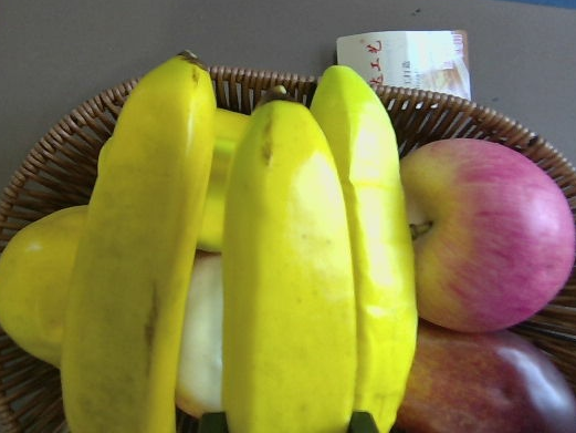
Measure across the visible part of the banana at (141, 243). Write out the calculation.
Real span ~ 4.1 cm
Endpoints: (81, 236), (193, 250)
Span in the image = sqrt((193 - 81)**2 + (250 - 236)**2) = 113 px
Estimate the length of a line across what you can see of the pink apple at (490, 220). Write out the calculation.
Real span ~ 7.6 cm
Endpoints: (480, 139), (504, 327)
Span in the image = sqrt((504 - 480)**2 + (327 - 139)**2) = 190 px
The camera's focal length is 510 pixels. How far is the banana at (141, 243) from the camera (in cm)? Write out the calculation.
Depth = focal length * real span / span in the image = 510 * 4.1 / 113 = 18.5 cm
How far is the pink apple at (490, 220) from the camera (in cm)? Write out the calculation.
Depth = focal length * real span / span in the image = 510 * 7.6 / 190 = 20.4 cm
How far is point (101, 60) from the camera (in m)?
0.29
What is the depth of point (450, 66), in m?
0.28
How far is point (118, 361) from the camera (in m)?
0.18
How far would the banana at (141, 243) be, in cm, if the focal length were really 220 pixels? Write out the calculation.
Depth = focal length * real span / span in the image = 220 * 4.1 / 113 = 8.0 cm
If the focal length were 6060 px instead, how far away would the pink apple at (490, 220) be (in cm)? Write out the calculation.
Depth = focal length * real span / span in the image = 6060 * 7.6 / 190 = 242.4 cm
